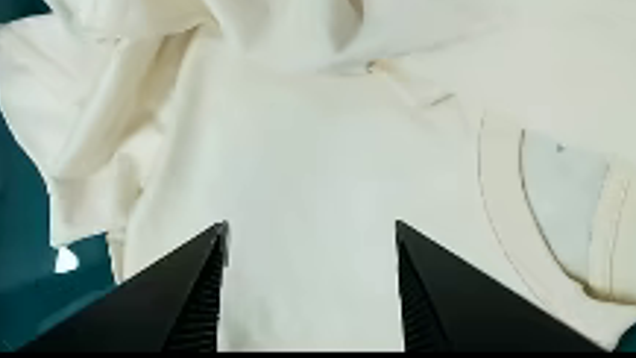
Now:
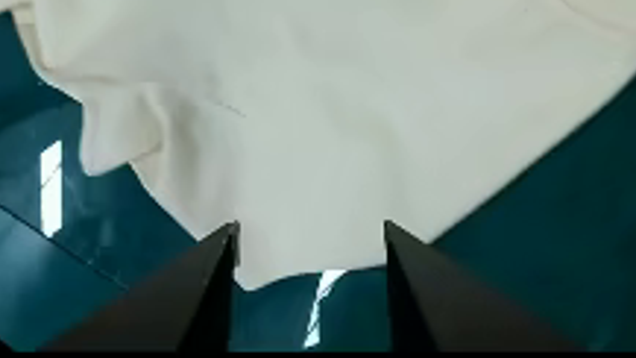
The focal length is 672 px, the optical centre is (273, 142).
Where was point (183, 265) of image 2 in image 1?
on the gripper
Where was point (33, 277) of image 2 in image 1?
out of view
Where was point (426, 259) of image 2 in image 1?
on the gripper
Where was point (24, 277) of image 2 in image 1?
out of view
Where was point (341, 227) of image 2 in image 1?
out of view
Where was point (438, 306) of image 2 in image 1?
on the gripper
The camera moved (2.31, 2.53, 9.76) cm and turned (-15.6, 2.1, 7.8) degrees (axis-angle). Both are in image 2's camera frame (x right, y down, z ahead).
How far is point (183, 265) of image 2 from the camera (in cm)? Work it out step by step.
In image 1: it moves with the camera, so can't triangulate
Depth ~ 14.2 cm
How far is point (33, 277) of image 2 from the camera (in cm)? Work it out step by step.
In image 1: out of view, so can't triangulate
Depth ~ 56.8 cm
